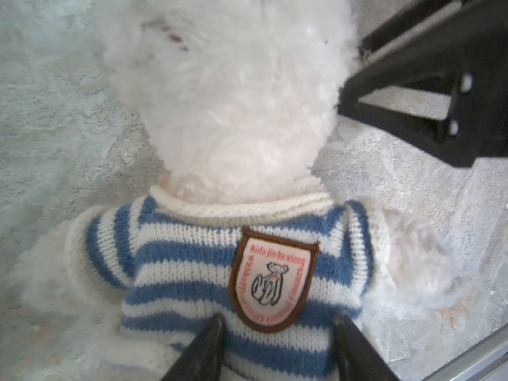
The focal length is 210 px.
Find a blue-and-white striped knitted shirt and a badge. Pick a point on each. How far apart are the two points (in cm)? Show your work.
Blue-and-white striped knitted shirt: pixel (163, 245), depth ≈ 9.1 cm
Badge: pixel (273, 270), depth ≈ 8.5 cm
Difference in the image plane ≈ 4.8 cm
Depth difference = 9.1 - 8.5 = 0.6 cm
Distance = √(difference in the image plane² + depth difference²) = √(4.8² + 0.6²) = 4.8 cm
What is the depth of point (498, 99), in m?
0.084
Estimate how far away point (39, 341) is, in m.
0.147
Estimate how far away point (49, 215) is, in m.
0.148
